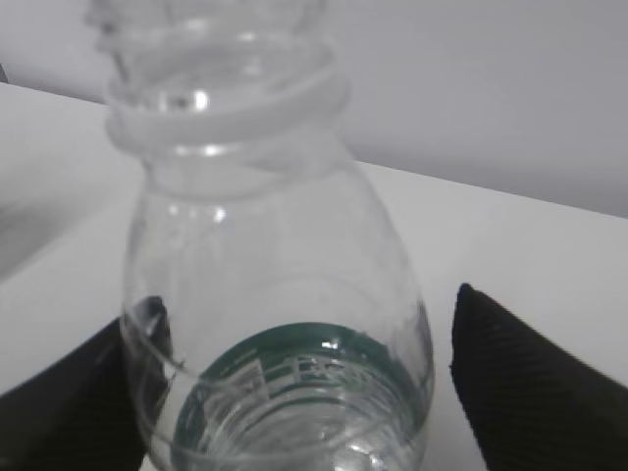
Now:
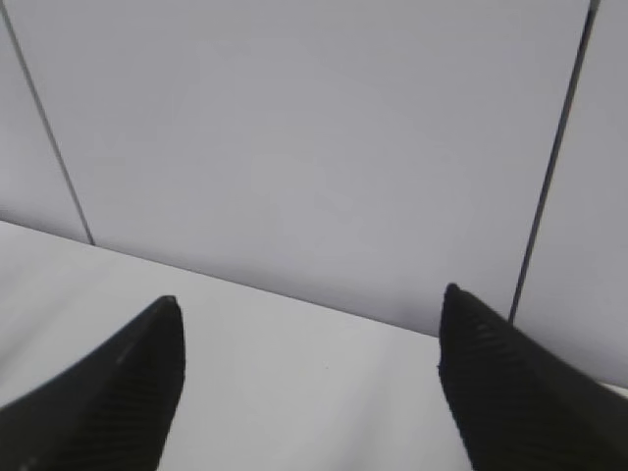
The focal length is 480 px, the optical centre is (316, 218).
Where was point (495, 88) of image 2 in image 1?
out of view
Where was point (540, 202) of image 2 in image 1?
out of view
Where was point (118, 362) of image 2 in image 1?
on the gripper
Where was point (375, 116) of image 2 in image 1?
out of view
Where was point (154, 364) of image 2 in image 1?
on the gripper
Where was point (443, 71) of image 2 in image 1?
out of view
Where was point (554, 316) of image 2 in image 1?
out of view
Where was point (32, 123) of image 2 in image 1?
out of view
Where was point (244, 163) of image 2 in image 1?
out of view
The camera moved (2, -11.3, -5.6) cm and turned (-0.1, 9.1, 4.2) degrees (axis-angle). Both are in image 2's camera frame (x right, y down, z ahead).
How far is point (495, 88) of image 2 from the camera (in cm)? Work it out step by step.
In image 1: out of view, so can't triangulate
Depth ~ 27.2 cm
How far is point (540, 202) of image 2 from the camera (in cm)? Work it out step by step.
In image 1: out of view, so can't triangulate
Depth ~ 30.3 cm
